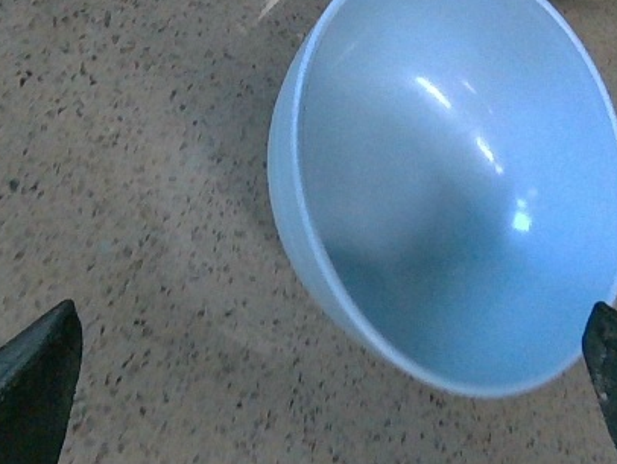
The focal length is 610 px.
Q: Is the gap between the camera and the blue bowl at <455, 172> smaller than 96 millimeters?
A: no
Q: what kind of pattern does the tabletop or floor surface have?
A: dark speckles on grayish-tan
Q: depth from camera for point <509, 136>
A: 232 millimeters
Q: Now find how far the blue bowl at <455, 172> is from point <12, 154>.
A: 156 millimeters
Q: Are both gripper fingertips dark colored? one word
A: Yes
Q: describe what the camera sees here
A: A glossy, light blue bowl sits on a speckled surface, with dark gripper fingertips showing at the left and right edges.
